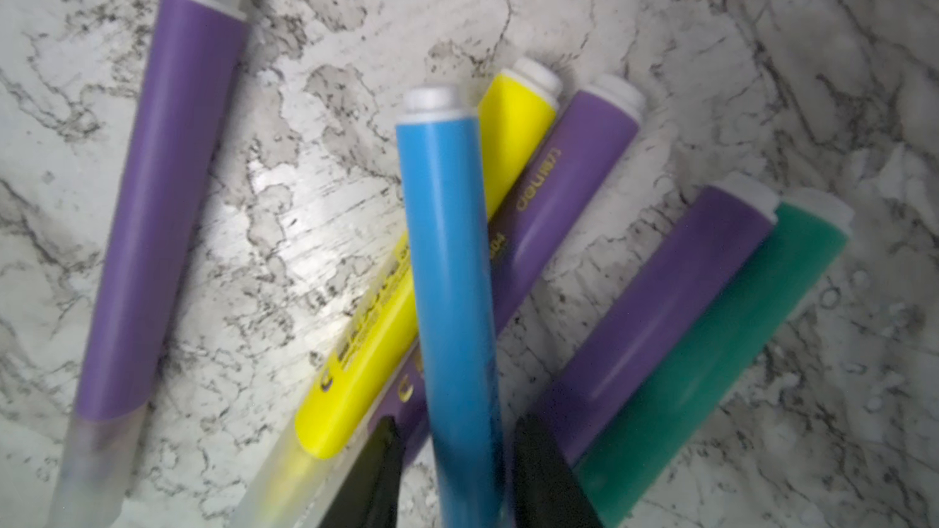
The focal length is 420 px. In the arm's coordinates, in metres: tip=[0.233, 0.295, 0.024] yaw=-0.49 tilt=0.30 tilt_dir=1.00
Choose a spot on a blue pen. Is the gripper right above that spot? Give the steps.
Blue pen: pixel (441, 216)
Spot straight below the gripper: (464, 444)
Gap right in the picture: about -0.005 m
Gap up in the picture: about 0.052 m
Picture right, in the arm's axes = (cos(yaw), sin(yaw)) = (cos(-0.49), sin(-0.49)) = (0.882, -0.471)
Picture up, in the arm's axes = (-sin(yaw), cos(yaw)) = (0.471, 0.882)
Move = gap right * picture right + gap up * picture up = -0.005 * (0.882, -0.471) + 0.052 * (0.471, 0.882) = (0.020, 0.048) m
Target = tip + move = (0.233, 0.295) + (0.020, 0.048) = (0.253, 0.343) m
Length of the move = sqrt(0.020^2 + 0.048^2) = 0.052 m
Lined up (within 0.02 m)? 0.052 >= 0.02, so no
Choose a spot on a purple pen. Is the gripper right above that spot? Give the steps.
Purple pen: pixel (201, 29)
Spot straight below the gripper: (464, 444)
Gap right in the picture: about -0.054 m
Gap up in the picture: about 0.084 m
Picture right, in the arm's axes = (cos(yaw), sin(yaw)) = (cos(-0.49), sin(-0.49)) = (0.882, -0.471)
Picture up, in the arm's axes = (-sin(yaw), cos(yaw)) = (0.471, 0.882)
Move = gap right * picture right + gap up * picture up = -0.054 * (0.882, -0.471) + 0.084 * (0.471, 0.882) = (-0.008, 0.100) m
Target = tip + move = (0.233, 0.295) + (-0.008, 0.100) = (0.225, 0.395) m
Length of the move = sqrt((-0.008)^2 + 0.100^2) = 0.100 m
Lined up (within 0.02 m)? 0.100 >= 0.02, so no
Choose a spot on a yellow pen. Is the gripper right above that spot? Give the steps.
Yellow pen: pixel (516, 110)
Spot straight below the gripper: (464, 444)
Gap right in the picture: about 0.010 m
Gap up in the picture: about 0.069 m
Picture right, in the arm's axes = (cos(yaw), sin(yaw)) = (cos(-0.49), sin(-0.49)) = (0.882, -0.471)
Picture up, in the arm's axes = (-sin(yaw), cos(yaw)) = (0.471, 0.882)
Move = gap right * picture right + gap up * picture up = 0.010 * (0.882, -0.471) + 0.069 * (0.471, 0.882) = (0.041, 0.056) m
Target = tip + move = (0.233, 0.295) + (0.041, 0.056) = (0.274, 0.351) m
Length of the move = sqrt(0.041^2 + 0.056^2) = 0.069 m
Lined up (within 0.02 m)? 0.069 >= 0.02, so no
